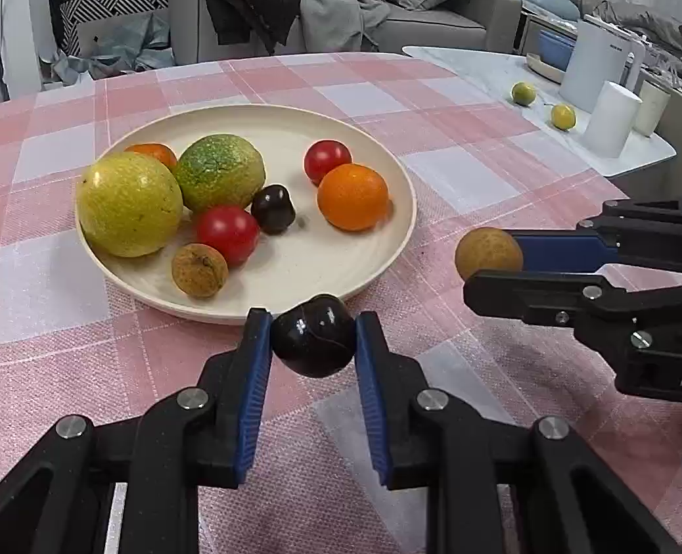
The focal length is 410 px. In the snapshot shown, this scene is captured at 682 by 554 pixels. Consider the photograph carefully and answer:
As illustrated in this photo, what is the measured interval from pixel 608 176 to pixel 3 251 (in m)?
0.927

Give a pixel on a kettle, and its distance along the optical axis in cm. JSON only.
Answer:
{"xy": [596, 65], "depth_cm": 83.8}

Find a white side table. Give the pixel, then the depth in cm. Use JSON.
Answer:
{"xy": [462, 65], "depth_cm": 99.5}

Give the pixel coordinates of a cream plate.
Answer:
(376, 259)

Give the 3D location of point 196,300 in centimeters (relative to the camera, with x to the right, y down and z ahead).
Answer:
(-8.2, 1.5, 22.2)

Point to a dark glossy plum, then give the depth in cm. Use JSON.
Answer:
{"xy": [314, 336], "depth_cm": 12.0}

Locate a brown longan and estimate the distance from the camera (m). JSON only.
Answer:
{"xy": [199, 270], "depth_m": 0.207}

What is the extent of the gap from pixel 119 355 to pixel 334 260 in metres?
0.144

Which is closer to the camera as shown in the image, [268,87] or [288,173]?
[288,173]

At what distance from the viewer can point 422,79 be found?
537 millimetres

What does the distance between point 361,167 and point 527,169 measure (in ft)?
0.758

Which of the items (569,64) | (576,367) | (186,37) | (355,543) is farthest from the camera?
(186,37)

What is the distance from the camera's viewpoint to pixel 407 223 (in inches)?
10.13

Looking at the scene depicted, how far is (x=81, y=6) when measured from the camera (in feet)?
4.470

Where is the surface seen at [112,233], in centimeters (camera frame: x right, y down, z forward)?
(-12.6, -2.1, 19.7)

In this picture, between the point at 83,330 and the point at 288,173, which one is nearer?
the point at 83,330

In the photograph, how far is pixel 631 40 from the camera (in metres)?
0.774

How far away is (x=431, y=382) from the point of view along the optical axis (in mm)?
213

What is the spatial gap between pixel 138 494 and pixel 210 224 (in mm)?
191

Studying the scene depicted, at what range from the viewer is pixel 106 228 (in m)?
0.194

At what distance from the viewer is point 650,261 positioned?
0.131 meters

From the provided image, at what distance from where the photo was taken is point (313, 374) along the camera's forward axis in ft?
0.414
